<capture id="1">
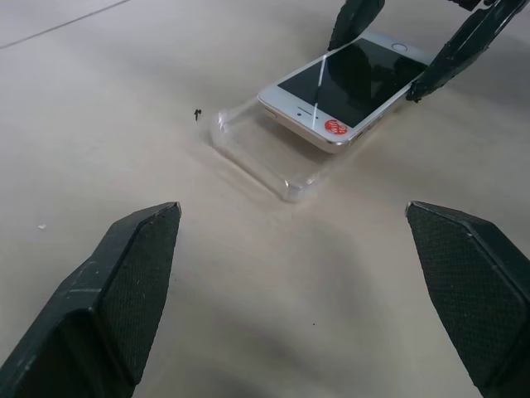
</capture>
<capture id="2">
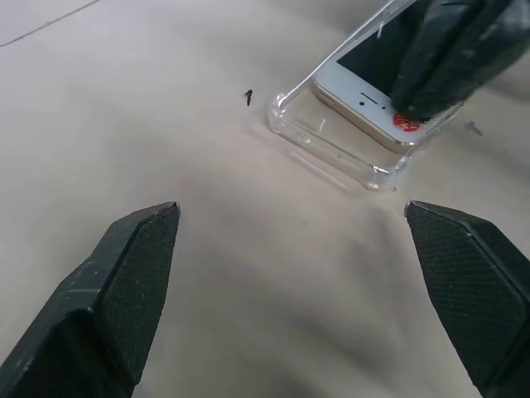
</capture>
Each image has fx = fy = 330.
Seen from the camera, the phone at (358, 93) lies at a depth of 14 cm.
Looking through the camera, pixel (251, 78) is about 16 cm away.
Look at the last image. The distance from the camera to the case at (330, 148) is 13 cm.
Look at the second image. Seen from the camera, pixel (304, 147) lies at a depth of 14 cm.
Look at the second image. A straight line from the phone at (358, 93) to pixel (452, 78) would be 4 cm long.
